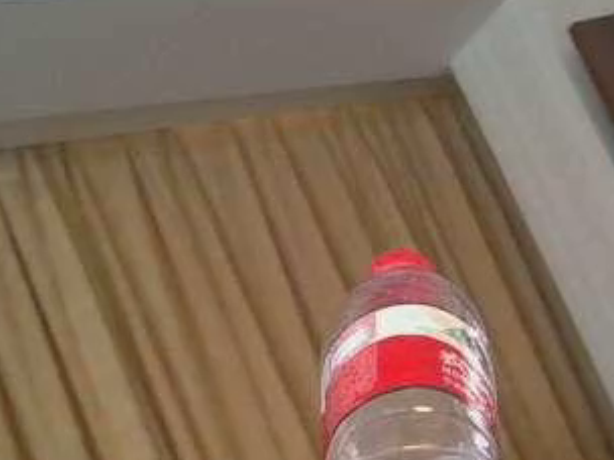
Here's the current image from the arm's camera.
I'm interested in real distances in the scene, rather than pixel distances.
Straight-line distance, pixel column 233, row 444 to pixel column 584, row 37: 1.6 m.
The distance between the lens and pixel column 544, row 11 is 2.5 m.
Pixel column 544, row 142 lies at a distance from pixel column 277, row 297 of about 1.0 m.
Going straight from pixel column 544, row 11 to pixel column 130, row 277 covers 1.5 m.
